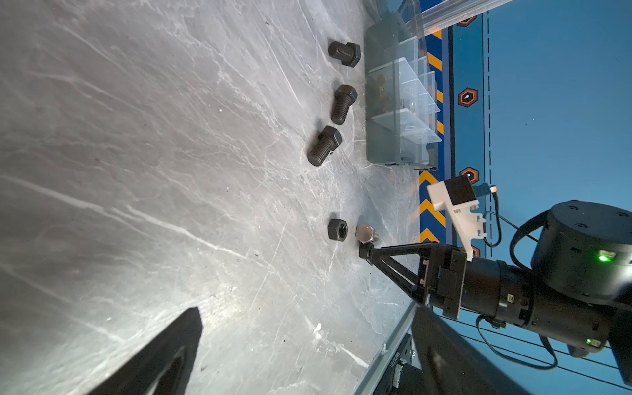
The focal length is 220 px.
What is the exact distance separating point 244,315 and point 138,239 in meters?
0.094

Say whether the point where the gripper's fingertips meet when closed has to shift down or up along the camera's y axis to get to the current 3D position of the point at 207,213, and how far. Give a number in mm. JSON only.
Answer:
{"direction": "up", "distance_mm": 39}

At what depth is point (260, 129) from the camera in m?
0.185

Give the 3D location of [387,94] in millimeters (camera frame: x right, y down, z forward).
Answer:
(115, -134, 321)

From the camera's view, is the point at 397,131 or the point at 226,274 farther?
the point at 397,131

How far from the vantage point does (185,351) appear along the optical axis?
3.24 inches

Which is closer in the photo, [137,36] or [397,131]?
[137,36]

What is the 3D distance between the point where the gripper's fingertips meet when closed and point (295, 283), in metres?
0.128

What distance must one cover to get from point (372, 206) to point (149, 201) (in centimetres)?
30.5

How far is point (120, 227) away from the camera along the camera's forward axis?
115 millimetres

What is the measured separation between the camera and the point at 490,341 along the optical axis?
586mm

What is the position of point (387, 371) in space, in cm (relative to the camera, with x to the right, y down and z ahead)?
(14.5, 30.4, 40.5)

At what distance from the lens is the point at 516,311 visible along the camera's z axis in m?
0.219

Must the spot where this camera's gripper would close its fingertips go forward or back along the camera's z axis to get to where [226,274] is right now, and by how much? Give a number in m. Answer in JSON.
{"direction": "forward", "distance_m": 0.068}

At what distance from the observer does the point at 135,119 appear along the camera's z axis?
0.394 ft

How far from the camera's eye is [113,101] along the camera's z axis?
0.371 feet

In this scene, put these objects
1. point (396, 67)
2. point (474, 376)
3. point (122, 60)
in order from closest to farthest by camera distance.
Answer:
point (474, 376)
point (122, 60)
point (396, 67)

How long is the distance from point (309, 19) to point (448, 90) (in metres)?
0.557

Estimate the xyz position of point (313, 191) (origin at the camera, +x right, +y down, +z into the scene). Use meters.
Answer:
(0.005, -0.002, 0.240)

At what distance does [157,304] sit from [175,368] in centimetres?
6.2

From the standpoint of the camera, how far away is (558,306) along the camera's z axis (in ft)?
0.666

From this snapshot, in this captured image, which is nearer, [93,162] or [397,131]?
[93,162]

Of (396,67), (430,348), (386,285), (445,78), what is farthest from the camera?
(445,78)

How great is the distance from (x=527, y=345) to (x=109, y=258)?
0.834 m

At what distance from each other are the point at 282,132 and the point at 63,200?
0.147 m

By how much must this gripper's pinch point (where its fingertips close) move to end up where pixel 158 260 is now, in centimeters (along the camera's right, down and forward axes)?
(-8.6, -1.4, 3.4)

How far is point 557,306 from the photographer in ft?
0.667
